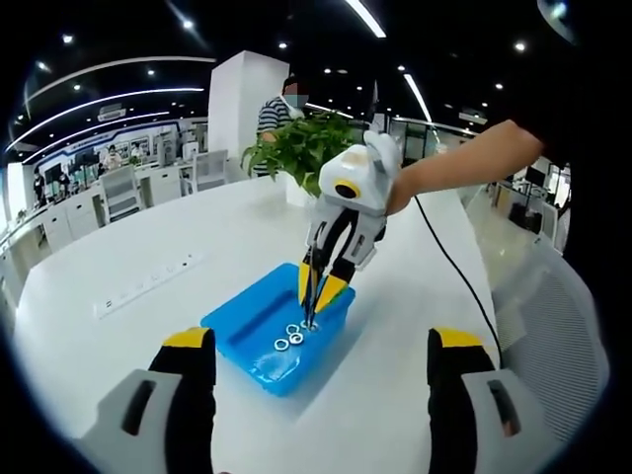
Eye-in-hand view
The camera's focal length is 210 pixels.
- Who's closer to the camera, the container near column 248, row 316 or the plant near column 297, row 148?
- The container is the nearer one.
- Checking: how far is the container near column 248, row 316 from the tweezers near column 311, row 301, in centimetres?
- I'd say 10.2 cm.
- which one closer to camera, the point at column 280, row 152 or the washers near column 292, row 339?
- The washers near column 292, row 339 is closer.
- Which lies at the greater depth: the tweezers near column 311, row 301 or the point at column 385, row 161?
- Farther: the tweezers near column 311, row 301
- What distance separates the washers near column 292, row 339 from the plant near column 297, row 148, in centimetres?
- It comes to 51.7 cm.
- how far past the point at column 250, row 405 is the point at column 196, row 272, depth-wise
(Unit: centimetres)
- About 19.9 cm further away.
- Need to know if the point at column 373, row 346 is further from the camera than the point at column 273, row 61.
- No.
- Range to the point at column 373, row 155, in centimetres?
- I'd estimate 19.2 cm.
